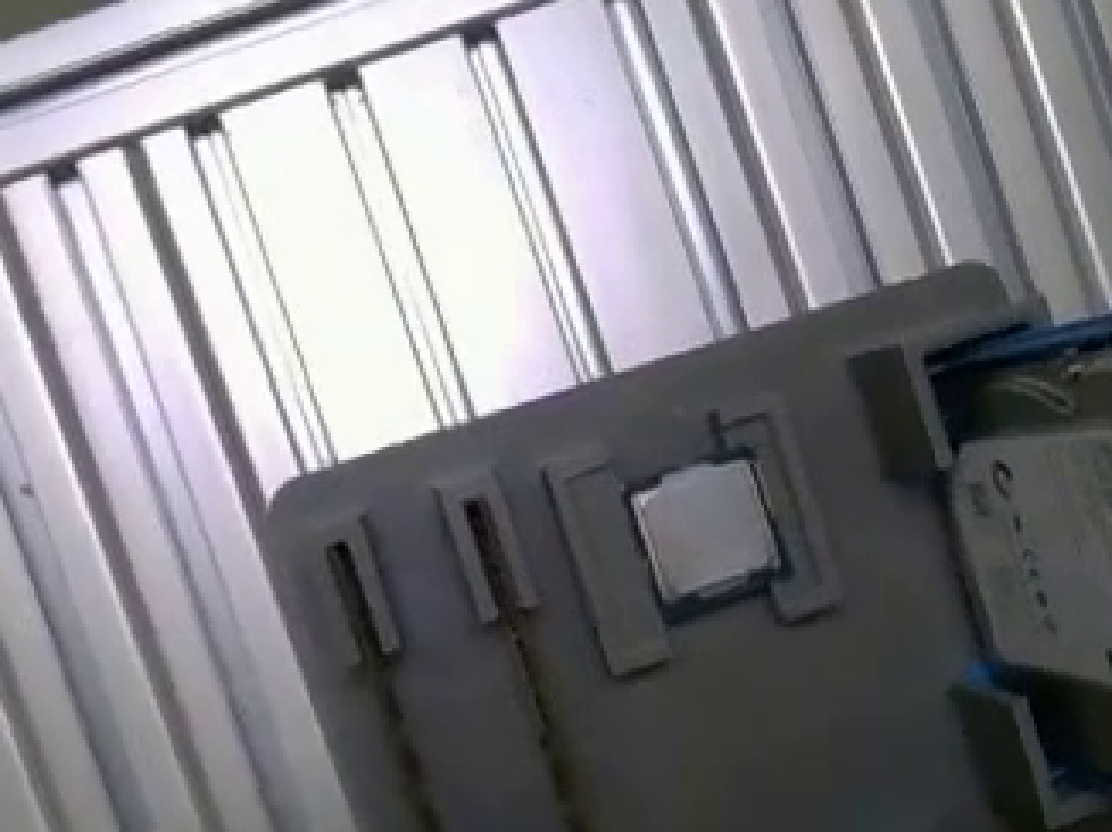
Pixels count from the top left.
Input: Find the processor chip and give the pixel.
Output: (714, 537)
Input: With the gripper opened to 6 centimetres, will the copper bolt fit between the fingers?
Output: This photo doesn't show any copper bolt.
